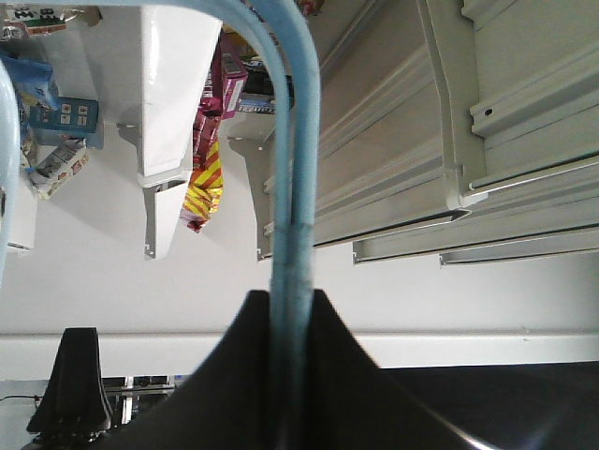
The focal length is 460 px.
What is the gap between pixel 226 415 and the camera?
66mm

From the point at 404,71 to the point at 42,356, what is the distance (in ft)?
3.843

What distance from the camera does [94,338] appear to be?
36.9cm

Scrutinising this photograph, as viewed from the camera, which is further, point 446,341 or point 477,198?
point 446,341

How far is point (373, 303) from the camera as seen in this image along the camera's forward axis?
59.36 inches

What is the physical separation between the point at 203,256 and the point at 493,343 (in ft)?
3.489

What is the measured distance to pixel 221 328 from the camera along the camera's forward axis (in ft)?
4.474

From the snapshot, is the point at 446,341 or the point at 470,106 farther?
the point at 446,341

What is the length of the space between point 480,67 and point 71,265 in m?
1.177

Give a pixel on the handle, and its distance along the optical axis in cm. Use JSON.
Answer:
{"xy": [297, 169], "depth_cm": 10.6}

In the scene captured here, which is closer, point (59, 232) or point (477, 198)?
point (477, 198)

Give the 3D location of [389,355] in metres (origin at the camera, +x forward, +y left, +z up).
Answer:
(1.515, -0.319, -0.498)

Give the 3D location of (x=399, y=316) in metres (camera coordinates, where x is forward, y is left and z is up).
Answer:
(1.533, -0.354, -0.374)

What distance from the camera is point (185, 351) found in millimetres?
1326

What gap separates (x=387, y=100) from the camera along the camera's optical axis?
2.073ft

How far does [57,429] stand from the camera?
0.328 m

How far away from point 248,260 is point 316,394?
4.391 feet

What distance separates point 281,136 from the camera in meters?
0.111
